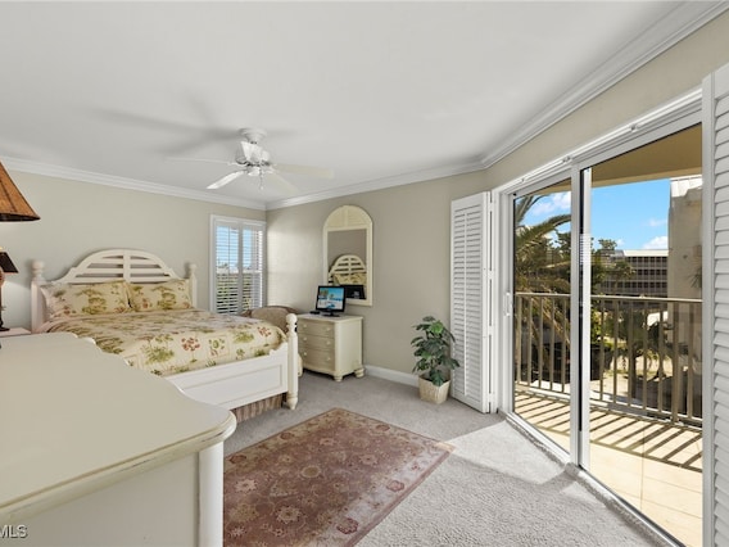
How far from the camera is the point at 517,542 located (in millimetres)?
1812

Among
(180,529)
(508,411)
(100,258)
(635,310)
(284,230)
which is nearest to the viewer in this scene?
(180,529)

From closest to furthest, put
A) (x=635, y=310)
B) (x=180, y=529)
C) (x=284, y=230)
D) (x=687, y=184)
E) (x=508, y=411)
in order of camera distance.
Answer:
(x=180, y=529) < (x=687, y=184) < (x=635, y=310) < (x=508, y=411) < (x=284, y=230)

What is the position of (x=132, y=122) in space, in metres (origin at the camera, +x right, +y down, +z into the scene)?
(-1.71, -1.11, 2.61)

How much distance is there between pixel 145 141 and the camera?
299 centimetres

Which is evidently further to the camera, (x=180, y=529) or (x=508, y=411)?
(x=508, y=411)

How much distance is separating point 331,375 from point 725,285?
3679mm

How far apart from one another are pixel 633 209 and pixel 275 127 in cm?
239

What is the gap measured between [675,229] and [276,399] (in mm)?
3118

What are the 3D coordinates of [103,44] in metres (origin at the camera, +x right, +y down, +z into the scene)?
(-1.27, -1.12, 1.72)

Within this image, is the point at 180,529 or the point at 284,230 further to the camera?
the point at 284,230

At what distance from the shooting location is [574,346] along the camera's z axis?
7.95 feet

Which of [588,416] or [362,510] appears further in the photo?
[588,416]

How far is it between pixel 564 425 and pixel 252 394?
256cm

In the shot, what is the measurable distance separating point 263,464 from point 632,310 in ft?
8.08

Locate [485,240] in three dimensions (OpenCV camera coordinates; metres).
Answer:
(1.08, -0.29, 3.34)

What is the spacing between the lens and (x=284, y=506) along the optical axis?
6.58ft

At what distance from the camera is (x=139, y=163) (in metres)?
3.63

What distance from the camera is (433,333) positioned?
3619 millimetres

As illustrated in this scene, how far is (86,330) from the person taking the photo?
9.36 ft

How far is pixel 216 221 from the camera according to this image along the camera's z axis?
204 inches

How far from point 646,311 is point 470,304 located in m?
1.55
